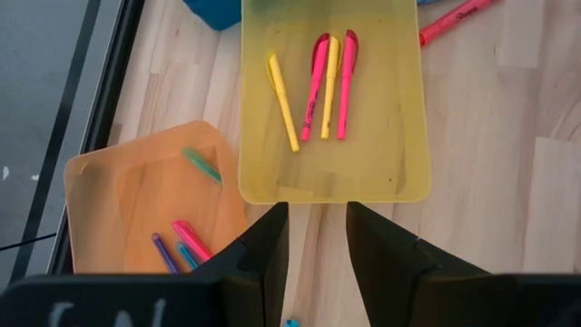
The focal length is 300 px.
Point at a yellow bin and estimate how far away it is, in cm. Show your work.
Position in the image: (369, 167)
Opposite edges: (242, 101), (423, 101)
Span in pixels = 423 − 242 = 181 px
Physical span ≈ 21.4 cm
Depth = focal length × physical span ÷ span in pixels = 300 × 21.4 ÷ 181 = 35.5 cm
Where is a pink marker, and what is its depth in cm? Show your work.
Position in the image: (321, 45)
Opposite edges: (305, 139), (323, 34)
Span in pixels = √((323 − 305)² + (139 − 34)²) = 107 px
Physical span ≈ 13.5 cm
Depth = focal length × physical span ÷ span in pixels = 300 × 13.5 ÷ 107 = 37.9 cm
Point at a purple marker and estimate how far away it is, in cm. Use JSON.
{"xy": [158, 240], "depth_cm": 36.7}
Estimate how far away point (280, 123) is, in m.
0.371
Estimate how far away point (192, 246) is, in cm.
35.6
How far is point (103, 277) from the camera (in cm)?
3.5
